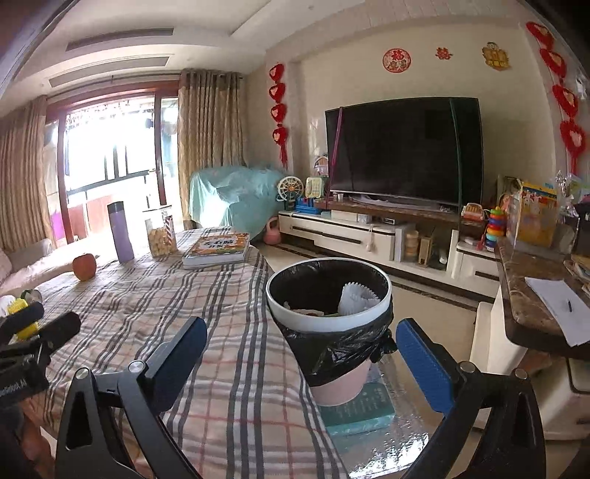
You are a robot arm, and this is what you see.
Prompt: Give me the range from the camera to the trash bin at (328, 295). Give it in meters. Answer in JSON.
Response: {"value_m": 0.446}

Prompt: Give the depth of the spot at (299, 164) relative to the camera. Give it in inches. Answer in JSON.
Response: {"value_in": 87.9}

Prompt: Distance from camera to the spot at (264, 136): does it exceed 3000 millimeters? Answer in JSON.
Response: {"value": false}

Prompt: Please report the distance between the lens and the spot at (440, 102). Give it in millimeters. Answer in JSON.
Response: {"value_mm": 976}

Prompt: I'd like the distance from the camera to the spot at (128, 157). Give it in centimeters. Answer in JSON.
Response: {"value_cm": 281.3}

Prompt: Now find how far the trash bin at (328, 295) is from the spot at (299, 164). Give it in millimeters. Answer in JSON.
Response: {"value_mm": 2054}

